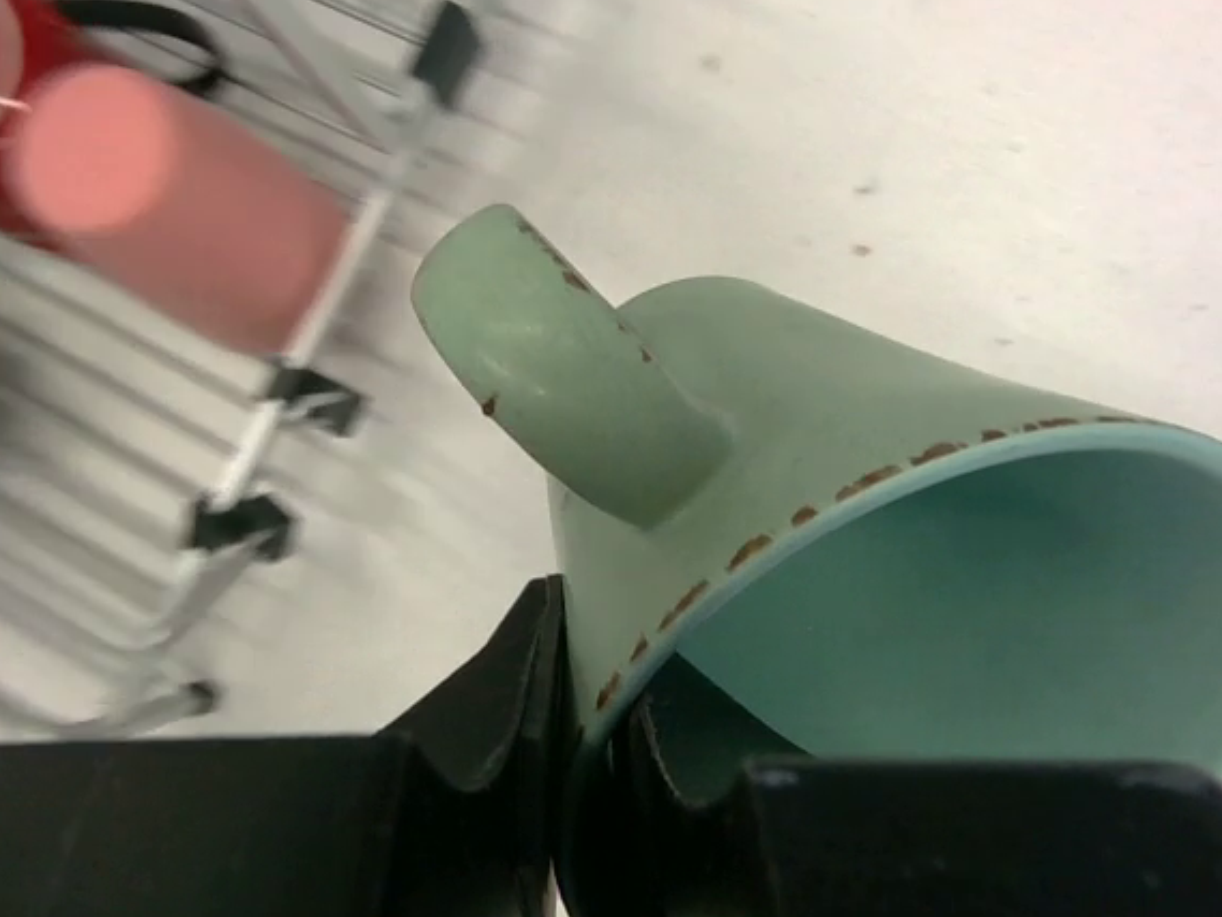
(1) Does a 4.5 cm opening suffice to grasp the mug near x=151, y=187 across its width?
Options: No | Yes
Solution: No
